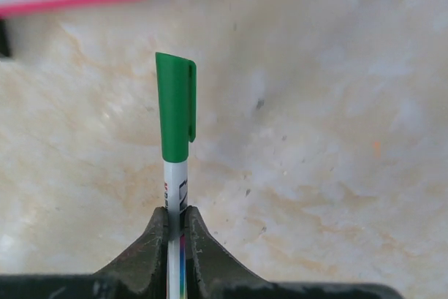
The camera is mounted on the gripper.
Question: Would a 31 mm slot accommodate the green cap seen at <175, 69> widthwise? (Y/N)
Answer: Y.

Question: The length of the green cap seen at <175, 69> is what, in mm? Roughly is fine.
Answer: 40 mm.

Question: How far off is the green cap seen at <175, 69> from whoever took this picture, in mm? Roughly is fine.
Answer: 110 mm.

